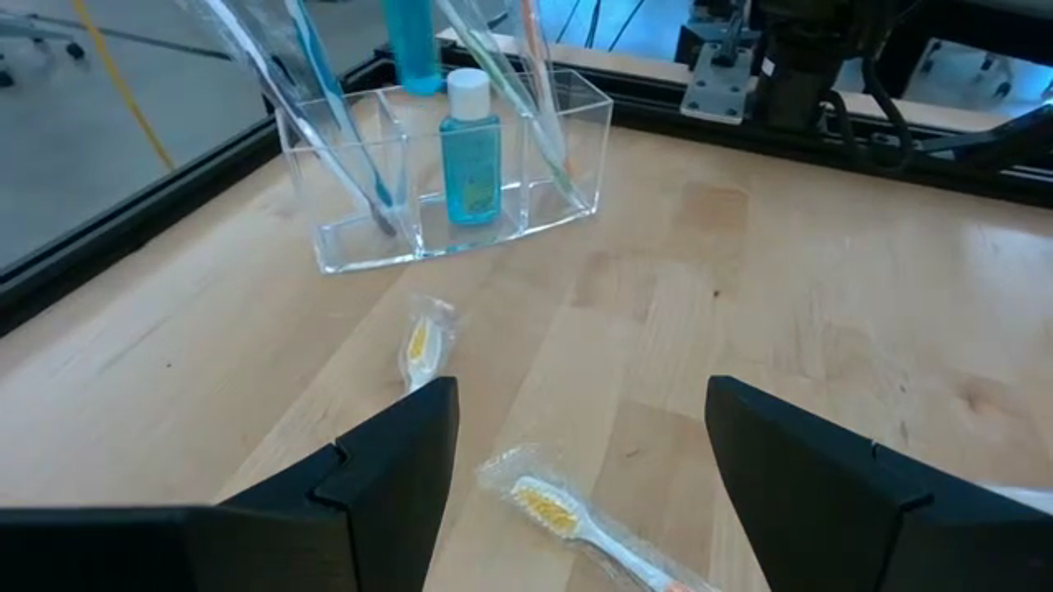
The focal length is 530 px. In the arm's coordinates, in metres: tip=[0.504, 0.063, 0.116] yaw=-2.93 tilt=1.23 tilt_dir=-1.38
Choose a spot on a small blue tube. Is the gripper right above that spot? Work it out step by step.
Small blue tube: pixel (415, 71)
Going straight down, the gripper lands: below the picture
Offset right in the picture ≈ -0.066 m
Offset up in the picture ≈ 0.194 m
Picture right, in the arm's axes = (cos(yaw), sin(yaw)) = (cos(-2.93), sin(-2.93)) = (-0.978, -0.210)
Picture up, in the arm's axes = (-sin(yaw), cos(yaw)) = (0.210, -0.978)
Move = offset right × picture right + offset up × picture up = -0.066 × (-0.978, -0.210) + 0.194 × (0.210, -0.978) = (0.105, -0.176) m
Goal = tip + move = (0.504, 0.063) + (0.105, -0.176) = (0.609, -0.113) m
Distance to move = √(0.105² + (-0.176)²) = 0.205 m
Lined up (within 0.02 m)? 0.205 ≥ 0.02, so no
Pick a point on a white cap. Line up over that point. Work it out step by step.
White cap: pixel (466, 81)
Going straight down, the gripper lands: below the picture
Offset right in the picture ≈ -0.044 m
Offset up in the picture ≈ 0.220 m
Picture right, in the arm's axes = (cos(yaw), sin(yaw)) = (cos(-2.93), sin(-2.93)) = (-0.978, -0.210)
Picture up, in the arm's axes = (-sin(yaw), cos(yaw)) = (0.210, -0.978)
Move = offset right × picture right + offset up × picture up = -0.044 × (-0.978, -0.210) + 0.220 × (0.210, -0.978) = (0.089, -0.206) m
Goal = tip + move = (0.504, 0.063) + (0.089, -0.206) = (0.593, -0.143) m
Distance to move = √(0.089² + (-0.206)²) = 0.224 m
Lined up before the move (within 0.02 m)? 0.224 ≥ 0.02, so no
